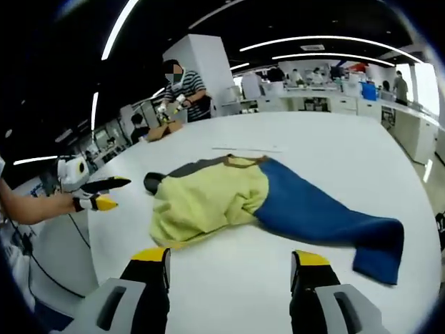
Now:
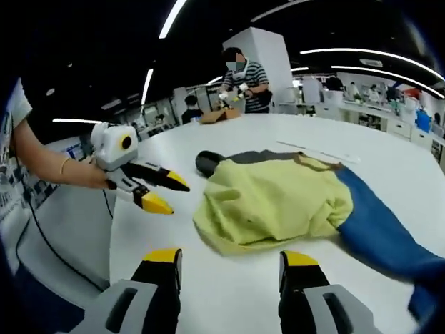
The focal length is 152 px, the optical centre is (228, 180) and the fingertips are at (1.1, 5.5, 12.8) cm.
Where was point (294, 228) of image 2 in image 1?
[216, 221]
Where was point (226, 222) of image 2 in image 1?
[167, 228]
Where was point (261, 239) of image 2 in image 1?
[196, 235]
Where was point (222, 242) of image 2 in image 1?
[169, 243]
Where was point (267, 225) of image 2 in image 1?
[193, 223]
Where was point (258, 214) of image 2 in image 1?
[187, 217]
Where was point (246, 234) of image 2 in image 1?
[184, 233]
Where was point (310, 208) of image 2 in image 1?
[223, 204]
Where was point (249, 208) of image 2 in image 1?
[178, 214]
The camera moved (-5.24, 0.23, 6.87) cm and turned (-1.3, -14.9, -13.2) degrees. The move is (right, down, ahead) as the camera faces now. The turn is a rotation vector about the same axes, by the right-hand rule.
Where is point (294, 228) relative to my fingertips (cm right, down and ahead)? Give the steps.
Match in image 1: (216, 221)
Lens distortion: too large to triangulate
Depth by eye ≈ 16.2 cm
Right of the camera ≈ 7.9 cm
Down from the camera ≈ 5.7 cm
Offset = (right, down, depth) - fingertips = (7.9, 5.7, 16.2) - (1.1, 5.5, 12.8) = (6.8, 0.2, 3.4) cm
If I closed now, would that point be between the fingertips? no
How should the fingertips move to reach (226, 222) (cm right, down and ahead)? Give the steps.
Match in image 1: (167, 228)
Lens distortion: too large to triangulate
Depth by eye ≈ 19.1 cm
Right of the camera = (x - centre x) * depth / focal length = (226 - 228) * 19.1 / 152 = -0.3 cm
Down from the camera = (y - centre y) * depth / focal length = (222 - 180) * 19.1 / 152 = 5.3 cm
Offset = (right, down, depth) - fingertips = (-0.3, 5.3, 19.1) - (1.1, 5.5, 12.8) = (-1.4, -0.2, 6.3) cm
If I closed now, would that point be between the fingertips? no
